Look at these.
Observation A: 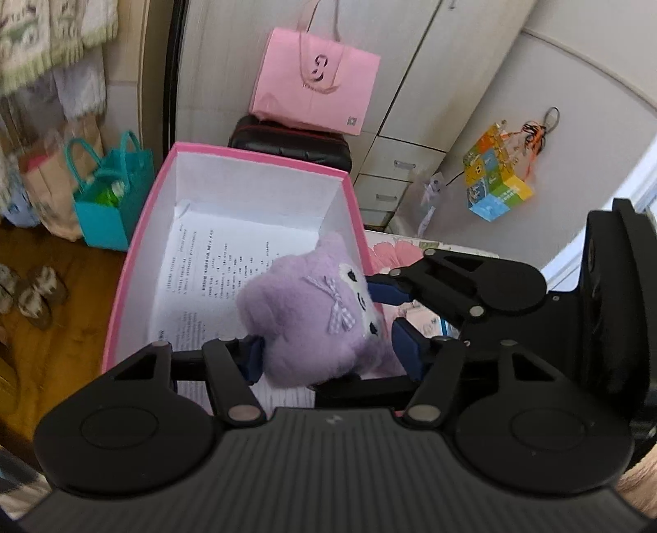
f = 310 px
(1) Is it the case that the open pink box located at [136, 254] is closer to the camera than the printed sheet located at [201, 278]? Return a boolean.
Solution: true
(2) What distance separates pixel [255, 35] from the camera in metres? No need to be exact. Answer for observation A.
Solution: 0.67
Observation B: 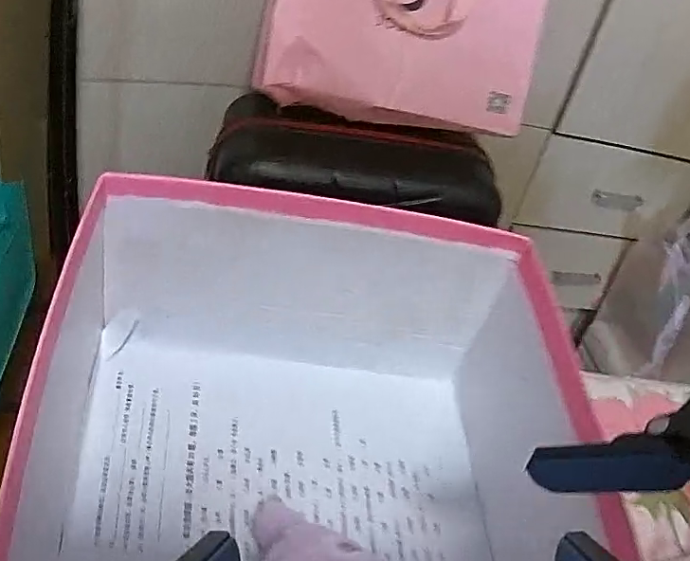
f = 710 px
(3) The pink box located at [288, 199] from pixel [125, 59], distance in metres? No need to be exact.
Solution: 0.68
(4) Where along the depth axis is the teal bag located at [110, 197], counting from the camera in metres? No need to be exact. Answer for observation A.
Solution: 0.73
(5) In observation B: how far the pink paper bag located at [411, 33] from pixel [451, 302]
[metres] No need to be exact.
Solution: 0.52
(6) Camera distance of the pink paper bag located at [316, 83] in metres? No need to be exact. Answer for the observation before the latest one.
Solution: 0.73
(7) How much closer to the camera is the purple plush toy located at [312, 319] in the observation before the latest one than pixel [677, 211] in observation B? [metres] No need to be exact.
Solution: 1.05
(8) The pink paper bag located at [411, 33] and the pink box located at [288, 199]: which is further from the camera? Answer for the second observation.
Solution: pink paper bag
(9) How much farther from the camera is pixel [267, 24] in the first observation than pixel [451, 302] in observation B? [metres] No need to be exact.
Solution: 0.30
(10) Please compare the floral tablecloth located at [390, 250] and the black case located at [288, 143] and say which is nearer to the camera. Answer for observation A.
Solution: floral tablecloth
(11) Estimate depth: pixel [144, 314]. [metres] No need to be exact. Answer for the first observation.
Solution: 0.23
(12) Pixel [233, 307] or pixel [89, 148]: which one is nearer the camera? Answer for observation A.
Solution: pixel [233, 307]
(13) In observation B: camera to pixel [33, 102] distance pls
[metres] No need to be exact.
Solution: 1.11
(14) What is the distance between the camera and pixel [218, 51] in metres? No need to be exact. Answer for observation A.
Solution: 0.68
